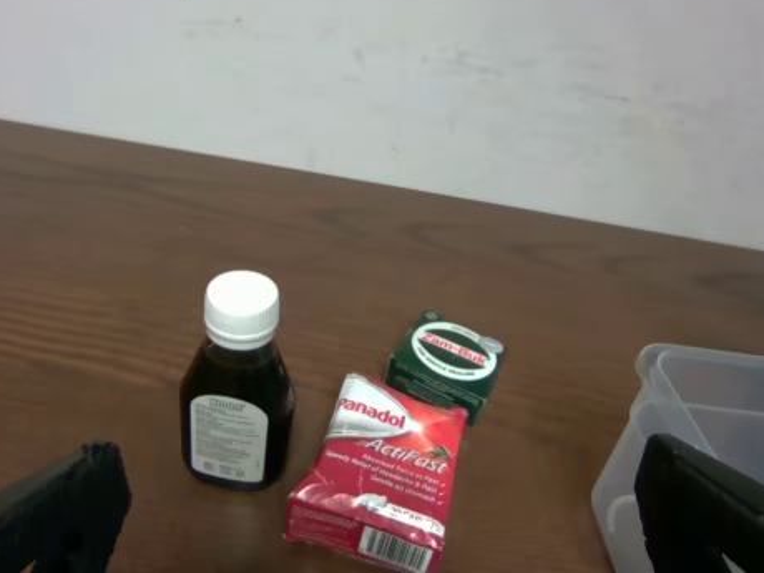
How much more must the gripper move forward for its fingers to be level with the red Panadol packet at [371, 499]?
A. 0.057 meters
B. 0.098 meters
B

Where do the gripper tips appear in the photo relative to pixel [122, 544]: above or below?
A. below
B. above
B

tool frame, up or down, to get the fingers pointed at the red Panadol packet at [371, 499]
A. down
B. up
A

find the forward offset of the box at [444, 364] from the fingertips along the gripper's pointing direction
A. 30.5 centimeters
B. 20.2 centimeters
B

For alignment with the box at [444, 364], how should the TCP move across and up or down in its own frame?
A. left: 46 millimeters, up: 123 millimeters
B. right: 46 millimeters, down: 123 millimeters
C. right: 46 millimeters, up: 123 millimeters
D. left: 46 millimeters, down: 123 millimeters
B

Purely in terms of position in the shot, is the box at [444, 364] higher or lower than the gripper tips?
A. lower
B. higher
B

